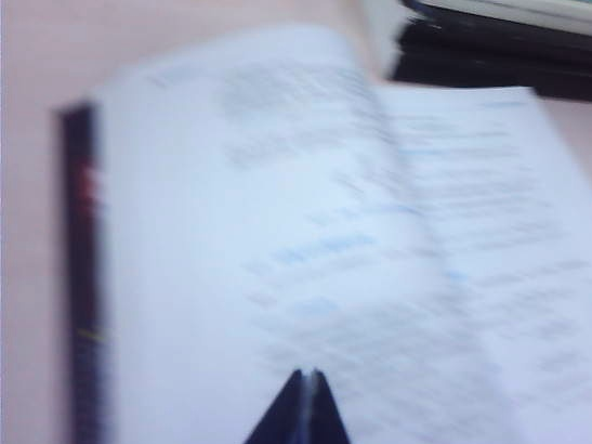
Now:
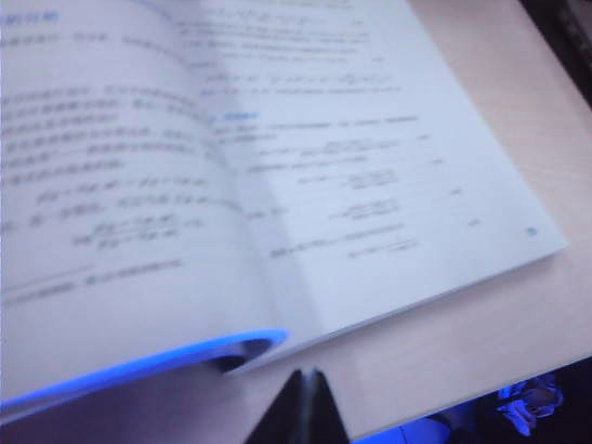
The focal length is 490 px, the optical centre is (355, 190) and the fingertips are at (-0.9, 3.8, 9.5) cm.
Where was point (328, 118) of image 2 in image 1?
[517, 271]
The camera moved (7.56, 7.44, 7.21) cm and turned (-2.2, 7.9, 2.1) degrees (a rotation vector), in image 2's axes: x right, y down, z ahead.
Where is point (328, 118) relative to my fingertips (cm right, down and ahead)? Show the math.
Same point in image 1: (517, 271)
Lens distortion: small
Corrected for the turn = (517, 271) rotated by (2.2, -7.9, -2.1) degrees = (447, 245)
Disparity in y = 245 - 118 = 127 px
Pixels from centre = 245 - 190 = 55 px
Depth = (focal length · move down - pixels from centre · move ahead) / disparity = (490 · 7.44 - 55 · 7.21) / 127 = (3645.6 - 396.55) / 127 = 3249.05 / 127 = 25.6 cm
Right of the camera = (x - centre x) · depth / focal length = (328 - 355) · 25.6 / 490 = -1.4 cm
Down from the camera = (y - centre y) · depth / focal length = (118 - 190) · 25.6 / 490 = -3.8 cm
From the fingertips = (right, down, depth) - fingertips = (-1.4, -3.8, 25.6) - (-0.9, 3.8, 9.5) = (-0.5, -7.6, 16.1) cm
Between the fingers? no
